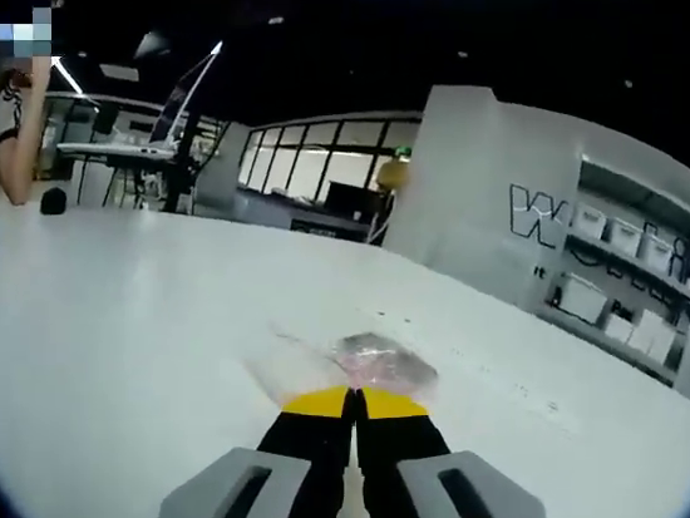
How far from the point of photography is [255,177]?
5.279m

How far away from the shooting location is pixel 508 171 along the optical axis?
2.098m

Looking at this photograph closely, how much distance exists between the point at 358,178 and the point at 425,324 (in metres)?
3.818

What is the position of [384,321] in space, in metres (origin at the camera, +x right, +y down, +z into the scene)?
(0.047, 0.075, 0.309)

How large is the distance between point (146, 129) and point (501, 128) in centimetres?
615.4

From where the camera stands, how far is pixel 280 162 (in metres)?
4.960

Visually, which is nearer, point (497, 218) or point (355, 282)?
point (355, 282)

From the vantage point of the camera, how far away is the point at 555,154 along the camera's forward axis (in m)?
1.787

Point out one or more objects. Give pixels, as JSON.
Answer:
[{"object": "white table", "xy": [118, 330]}]

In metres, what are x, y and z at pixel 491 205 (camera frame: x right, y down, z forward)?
(1.382, -0.519, 2.213)

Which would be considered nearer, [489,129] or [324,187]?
[489,129]

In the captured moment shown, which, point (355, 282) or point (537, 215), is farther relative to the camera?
point (537, 215)

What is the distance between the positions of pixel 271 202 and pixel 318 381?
2.297 meters

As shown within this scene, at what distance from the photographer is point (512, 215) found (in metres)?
2.090

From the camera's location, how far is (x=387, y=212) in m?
2.596

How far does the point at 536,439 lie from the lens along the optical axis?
0.132 metres

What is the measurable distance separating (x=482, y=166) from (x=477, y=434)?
262.9 centimetres

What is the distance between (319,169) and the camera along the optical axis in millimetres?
4429
